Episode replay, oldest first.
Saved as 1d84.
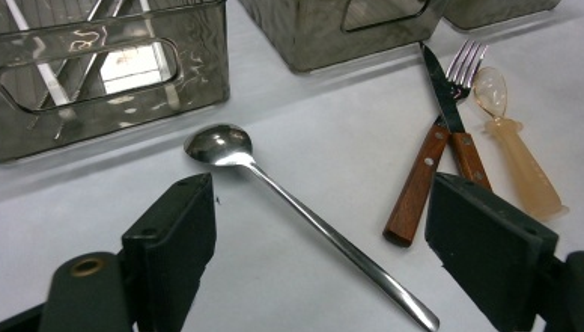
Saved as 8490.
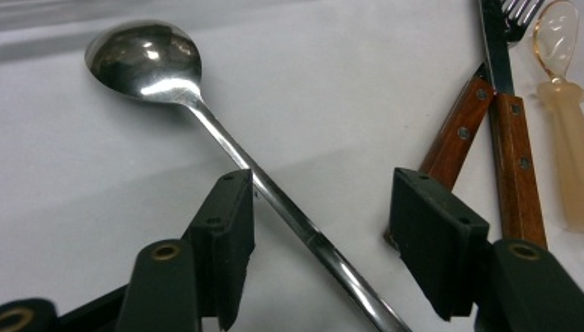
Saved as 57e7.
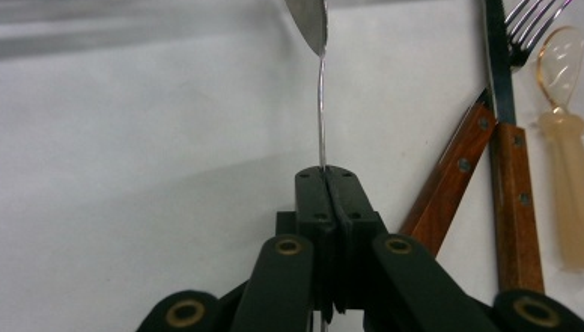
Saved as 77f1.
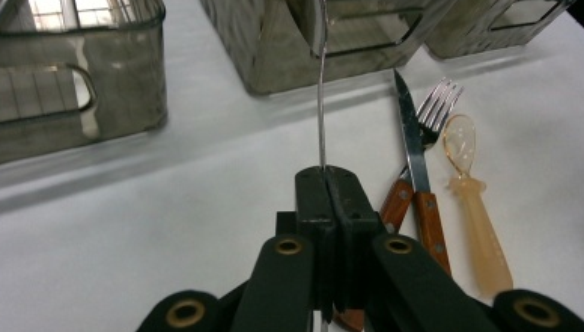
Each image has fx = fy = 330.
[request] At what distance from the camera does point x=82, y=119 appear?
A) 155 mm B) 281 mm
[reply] A) 155 mm
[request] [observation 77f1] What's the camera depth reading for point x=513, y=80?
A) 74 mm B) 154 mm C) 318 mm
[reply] C) 318 mm
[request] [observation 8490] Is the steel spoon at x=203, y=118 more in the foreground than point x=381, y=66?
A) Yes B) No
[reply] A) Yes
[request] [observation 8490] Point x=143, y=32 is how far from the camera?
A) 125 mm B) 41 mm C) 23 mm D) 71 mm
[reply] A) 125 mm
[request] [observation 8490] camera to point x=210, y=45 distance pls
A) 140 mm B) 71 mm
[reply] A) 140 mm
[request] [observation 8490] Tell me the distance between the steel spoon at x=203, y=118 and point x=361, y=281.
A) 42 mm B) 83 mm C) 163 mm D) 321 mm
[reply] B) 83 mm
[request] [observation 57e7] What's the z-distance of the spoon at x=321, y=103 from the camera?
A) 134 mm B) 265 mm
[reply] A) 134 mm
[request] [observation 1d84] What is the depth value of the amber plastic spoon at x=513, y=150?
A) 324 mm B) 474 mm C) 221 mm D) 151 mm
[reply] C) 221 mm
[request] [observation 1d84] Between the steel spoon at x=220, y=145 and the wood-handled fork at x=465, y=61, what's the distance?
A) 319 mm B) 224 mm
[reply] B) 224 mm
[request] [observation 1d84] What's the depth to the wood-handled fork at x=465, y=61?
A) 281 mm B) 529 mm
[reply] A) 281 mm
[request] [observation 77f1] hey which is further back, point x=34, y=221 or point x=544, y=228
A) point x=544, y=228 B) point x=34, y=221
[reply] A) point x=544, y=228
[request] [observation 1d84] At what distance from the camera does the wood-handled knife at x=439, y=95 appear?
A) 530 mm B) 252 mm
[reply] B) 252 mm
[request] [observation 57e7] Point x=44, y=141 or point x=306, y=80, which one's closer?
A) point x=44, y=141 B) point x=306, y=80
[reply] A) point x=44, y=141
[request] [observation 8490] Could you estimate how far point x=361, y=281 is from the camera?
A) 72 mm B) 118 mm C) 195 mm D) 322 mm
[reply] B) 118 mm
